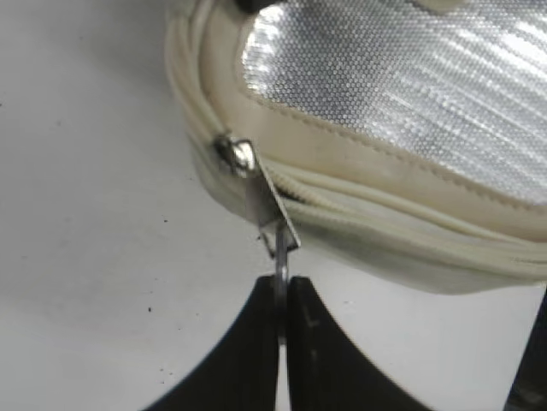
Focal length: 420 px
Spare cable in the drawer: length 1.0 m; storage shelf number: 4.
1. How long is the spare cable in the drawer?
The spare cable in the drawer is 1.0 m long.
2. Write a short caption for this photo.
A dark gripper reaches toward the metal zipper pull of a cream and silver pouch on a pale surface.
3. Which one's nearer, the silver slider @ (236,157) or the point at (109,165)?
The silver slider @ (236,157).
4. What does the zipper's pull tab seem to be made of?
Shiny metal
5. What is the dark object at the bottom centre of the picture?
It is the robot's or hand-held tool's gripper.
